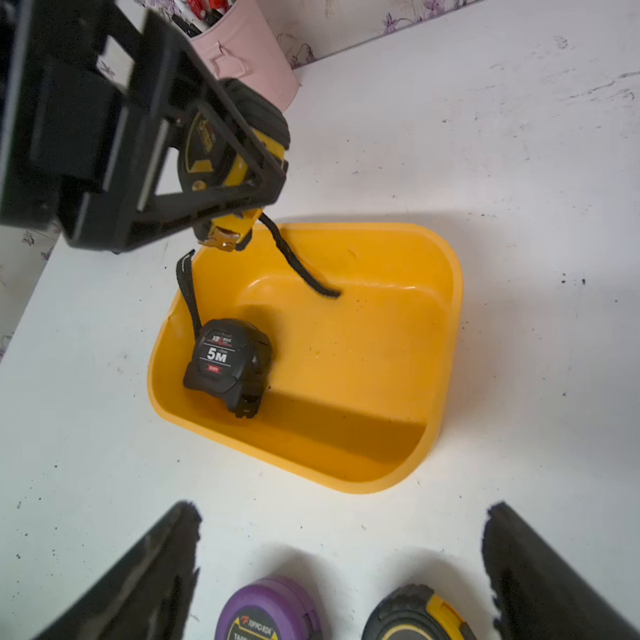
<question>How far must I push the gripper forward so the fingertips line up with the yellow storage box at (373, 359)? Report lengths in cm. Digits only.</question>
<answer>18.1</answer>
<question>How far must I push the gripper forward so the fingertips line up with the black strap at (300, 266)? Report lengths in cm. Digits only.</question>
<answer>24.1</answer>
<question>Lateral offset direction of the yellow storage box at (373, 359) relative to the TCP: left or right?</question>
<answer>right</answer>
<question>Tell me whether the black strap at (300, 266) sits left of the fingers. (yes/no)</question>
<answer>yes</answer>
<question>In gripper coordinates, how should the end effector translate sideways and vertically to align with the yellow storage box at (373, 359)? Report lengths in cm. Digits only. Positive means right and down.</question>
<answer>(3.0, 6.8)</answer>
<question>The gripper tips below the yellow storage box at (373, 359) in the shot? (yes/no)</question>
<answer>yes</answer>
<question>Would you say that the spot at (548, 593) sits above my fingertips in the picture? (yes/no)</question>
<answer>no</answer>
